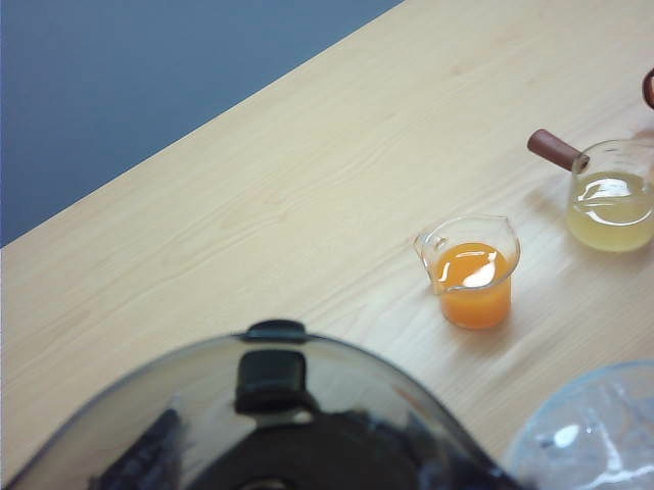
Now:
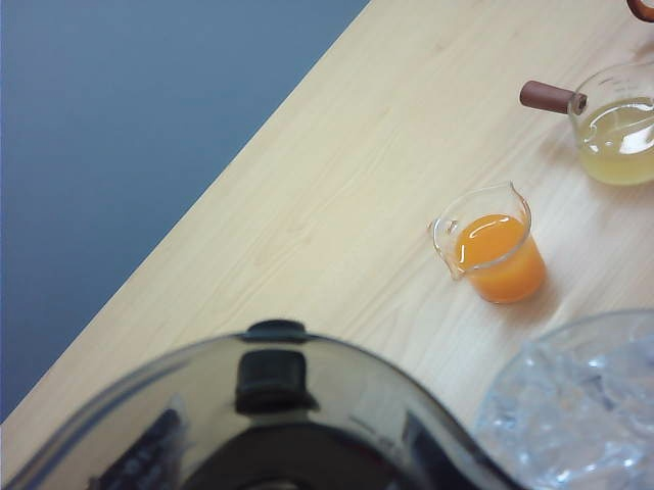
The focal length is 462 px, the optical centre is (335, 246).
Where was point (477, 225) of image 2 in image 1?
[465, 248]
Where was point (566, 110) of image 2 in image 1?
[570, 167]
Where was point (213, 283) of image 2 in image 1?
[171, 232]
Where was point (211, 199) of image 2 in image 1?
[187, 147]
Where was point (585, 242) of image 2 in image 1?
[551, 291]
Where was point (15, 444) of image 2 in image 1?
out of view
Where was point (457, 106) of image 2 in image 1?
[461, 131]
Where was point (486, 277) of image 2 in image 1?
[461, 300]
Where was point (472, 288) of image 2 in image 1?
[439, 306]
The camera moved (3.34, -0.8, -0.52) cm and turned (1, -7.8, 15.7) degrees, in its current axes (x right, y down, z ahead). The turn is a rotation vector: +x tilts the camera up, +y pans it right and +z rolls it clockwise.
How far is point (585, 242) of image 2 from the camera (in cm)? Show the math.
Same point in image 1: (551, 291)
Lens distortion: small
Without the rotation = (551, 291) rotated by (-1, 7.8, -15.7) degrees = (639, 229)
Shift in x = 639 - 585 = 54 px
Pixels from centre = 639 - 335 = 304 px
Depth = (focal length * move right - pixels from centre * move ahead) / shift = (462 * 3.34 - 304 * (-0.52)) / 54 = (1543.08 - (-158.08)) / 54 = 1701.16 / 54 = 31.5 cm
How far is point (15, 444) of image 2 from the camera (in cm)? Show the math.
Same point in image 1: out of view, so can't triangulate
Estimated depth ~ 56.0 cm
